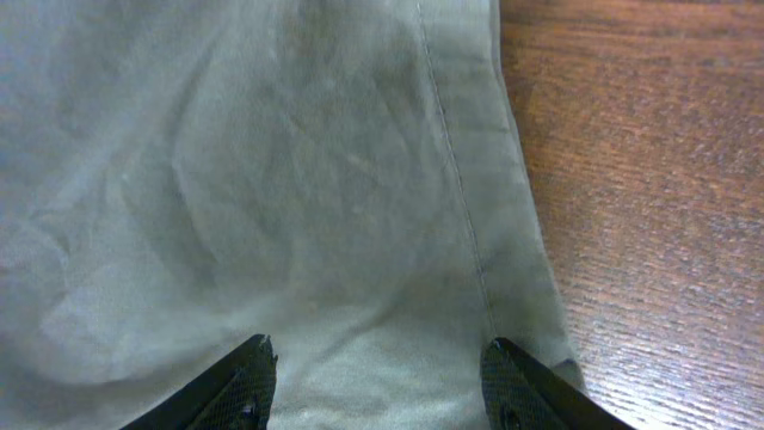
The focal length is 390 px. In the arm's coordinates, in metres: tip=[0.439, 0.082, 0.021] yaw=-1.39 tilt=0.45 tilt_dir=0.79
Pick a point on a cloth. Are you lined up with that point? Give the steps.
Cloth: pixel (264, 183)
Going straight down, the gripper lands at: (403, 316)
Error right in the picture ≈ -0.049 m
Error up in the picture ≈ 0.042 m
Picture right, in the arm's axes = (cos(yaw), sin(yaw)) = (cos(-1.39), sin(-1.39)) = (0.180, -0.984)
Picture up, in the arm's axes = (-sin(yaw), cos(yaw)) = (0.984, 0.180)
Move = error right · picture right + error up · picture up = -0.049 · (0.180, -0.984) + 0.042 · (0.984, 0.180) = (0.033, 0.056) m
New position = tip + move = (0.439, 0.082) + (0.033, 0.056) = (0.472, 0.138) m
Length of the move = √(0.033² + 0.056²) = 0.065 m
Lined up (within 0.02 m)? 0.065 ≥ 0.02, so no
